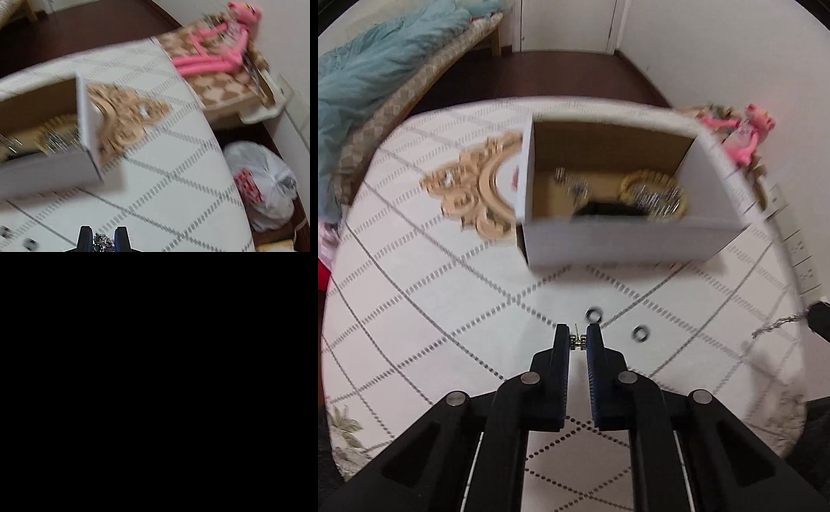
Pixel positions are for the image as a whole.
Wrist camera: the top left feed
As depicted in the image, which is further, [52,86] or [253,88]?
[253,88]

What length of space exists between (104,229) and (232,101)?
1.872 ft

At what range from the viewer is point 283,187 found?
0.538 meters

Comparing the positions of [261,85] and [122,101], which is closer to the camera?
[122,101]

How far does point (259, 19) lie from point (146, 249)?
77.6 centimetres

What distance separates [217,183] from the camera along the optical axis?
0.239 metres

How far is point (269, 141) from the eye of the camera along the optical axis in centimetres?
75.9

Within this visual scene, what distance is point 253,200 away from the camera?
516 mm

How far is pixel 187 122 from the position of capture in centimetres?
29.8

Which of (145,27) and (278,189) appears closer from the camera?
(278,189)

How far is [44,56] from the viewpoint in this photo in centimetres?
133.6

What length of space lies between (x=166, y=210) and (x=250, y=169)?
44.5 centimetres

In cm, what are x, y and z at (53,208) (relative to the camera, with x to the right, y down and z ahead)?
(-11.4, 9.2, 21.6)

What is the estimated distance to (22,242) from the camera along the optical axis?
185mm

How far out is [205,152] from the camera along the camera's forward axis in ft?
0.874

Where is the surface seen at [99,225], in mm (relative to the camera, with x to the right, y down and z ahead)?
(-56, 103, 206)

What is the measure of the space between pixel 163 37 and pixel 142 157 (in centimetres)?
74.7
